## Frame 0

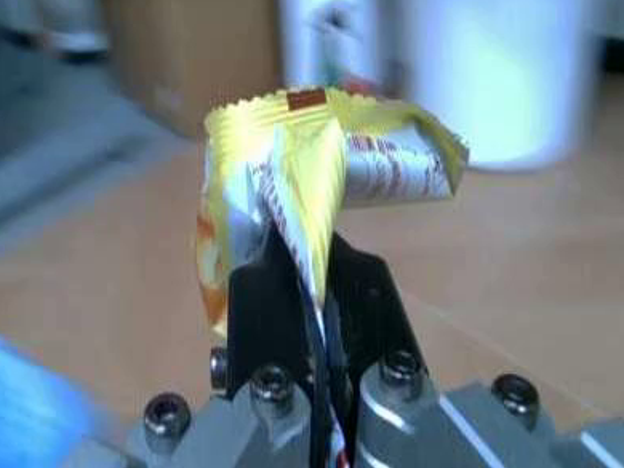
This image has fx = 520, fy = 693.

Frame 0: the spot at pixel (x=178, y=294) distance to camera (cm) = 91.8
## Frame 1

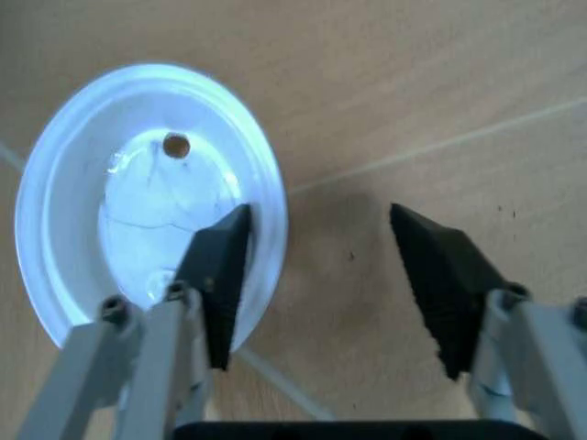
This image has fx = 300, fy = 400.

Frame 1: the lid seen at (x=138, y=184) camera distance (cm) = 13.6
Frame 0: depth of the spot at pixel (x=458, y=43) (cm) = 101.0
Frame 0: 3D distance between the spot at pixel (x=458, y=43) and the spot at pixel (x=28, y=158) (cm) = 96.6
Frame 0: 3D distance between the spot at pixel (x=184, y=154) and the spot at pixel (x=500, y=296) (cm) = 81.1
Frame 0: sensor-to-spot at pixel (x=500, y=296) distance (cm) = 84.4
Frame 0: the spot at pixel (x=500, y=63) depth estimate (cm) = 99.4
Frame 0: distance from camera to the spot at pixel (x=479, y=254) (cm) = 92.0
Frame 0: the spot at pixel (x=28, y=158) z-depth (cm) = 114.1
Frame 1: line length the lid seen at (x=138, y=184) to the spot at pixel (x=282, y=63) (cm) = 8.5
